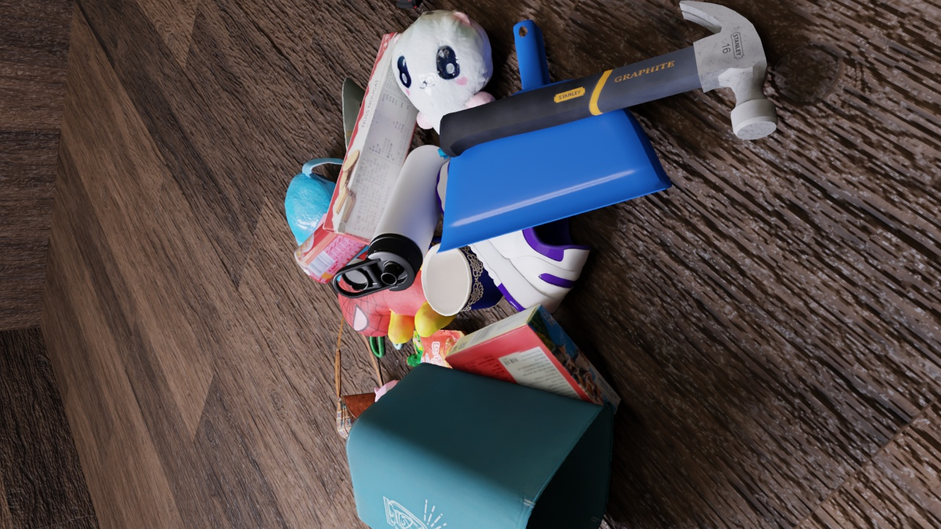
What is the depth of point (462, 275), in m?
0.78
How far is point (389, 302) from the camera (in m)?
0.88
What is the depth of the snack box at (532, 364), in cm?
74.7
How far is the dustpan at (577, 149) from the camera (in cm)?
71.4
